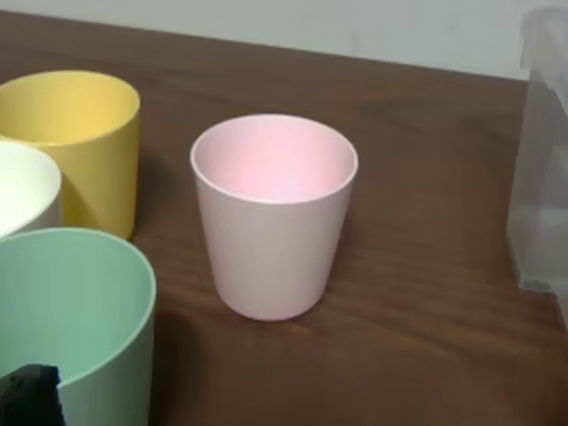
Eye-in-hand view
### Checking: how far is pixel [307, 405] from my camera right now? Report lengths in meters. Answer in JSON.
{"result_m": 0.298}

### distance from camera to pixel [221, 41]? Report lengths in meters. Answer in JSON.
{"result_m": 0.627}

### Given 0.3 m, is pixel [295, 103] nearer the camera than that? Answer in JSON.
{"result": false}

### Determine whether pixel [237, 365] or pixel [477, 29] is closer to the camera. Answer in JSON.
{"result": "pixel [237, 365]"}

### What's the depth of pixel [63, 373] in this frame? Report lengths in meters. Answer in JSON.
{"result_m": 0.289}

### Give the depth of pixel [497, 425] relative to the camera. Report lengths in meters. Answer in JSON.
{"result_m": 0.289}

